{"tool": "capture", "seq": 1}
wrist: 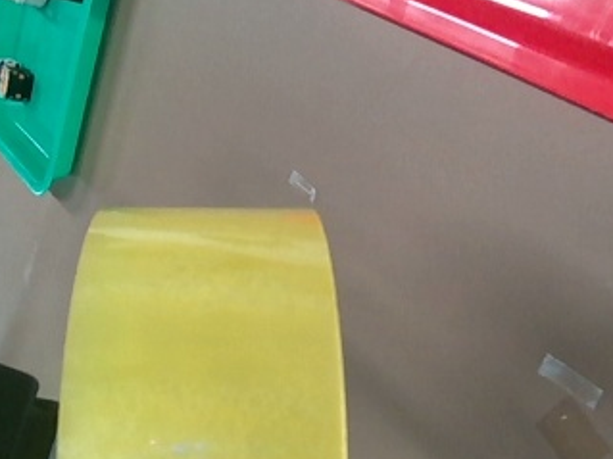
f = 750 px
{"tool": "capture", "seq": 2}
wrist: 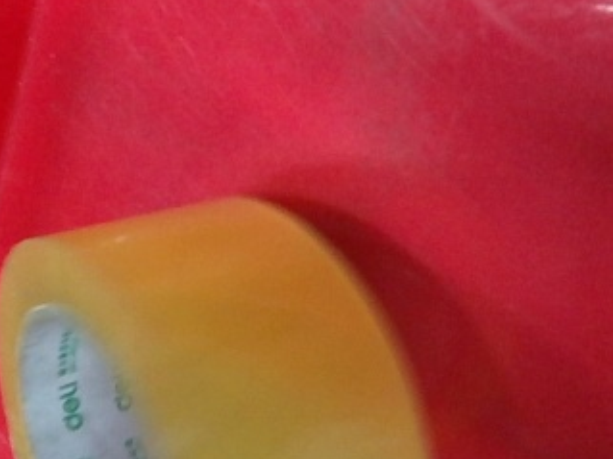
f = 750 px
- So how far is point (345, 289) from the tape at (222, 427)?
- Approximately 1.7 inches
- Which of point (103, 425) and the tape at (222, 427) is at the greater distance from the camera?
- Point (103, 425)
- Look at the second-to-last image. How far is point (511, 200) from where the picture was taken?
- Approximately 14.4 inches
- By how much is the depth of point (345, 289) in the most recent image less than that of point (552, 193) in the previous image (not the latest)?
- 7.7 inches
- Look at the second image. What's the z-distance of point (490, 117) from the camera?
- Approximately 6.5 inches
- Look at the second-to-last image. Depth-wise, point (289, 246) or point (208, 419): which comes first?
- Point (208, 419)
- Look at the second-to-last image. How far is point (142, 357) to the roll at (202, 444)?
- Approximately 0.7 inches
